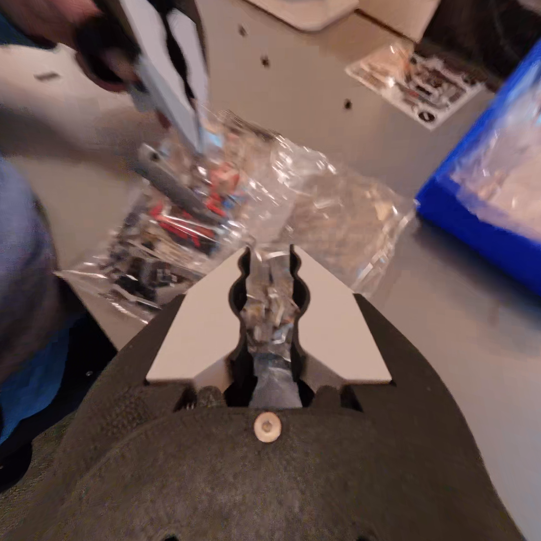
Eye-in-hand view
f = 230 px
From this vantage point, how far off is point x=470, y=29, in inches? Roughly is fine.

Approx. 14 in

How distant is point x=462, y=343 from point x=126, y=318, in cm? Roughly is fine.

Approx. 28 cm

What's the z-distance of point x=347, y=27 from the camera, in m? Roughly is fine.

Approx. 0.38 m

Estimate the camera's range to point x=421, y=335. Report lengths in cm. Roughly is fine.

Approx. 20 cm

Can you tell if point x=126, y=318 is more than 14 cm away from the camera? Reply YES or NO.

YES

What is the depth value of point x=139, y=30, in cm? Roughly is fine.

Approx. 15 cm

